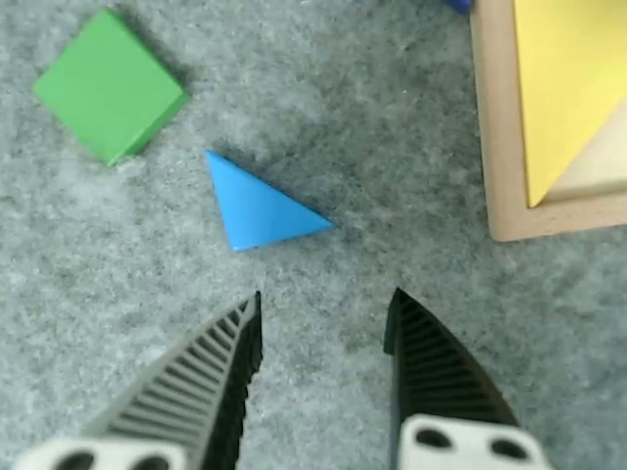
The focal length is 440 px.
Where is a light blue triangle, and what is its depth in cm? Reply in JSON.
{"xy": [259, 210], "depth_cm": 14.2}
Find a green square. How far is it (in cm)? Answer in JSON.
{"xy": [109, 83], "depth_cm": 13.5}
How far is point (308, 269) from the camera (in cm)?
15.1
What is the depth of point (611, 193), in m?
0.14
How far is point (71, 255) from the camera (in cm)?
15.4
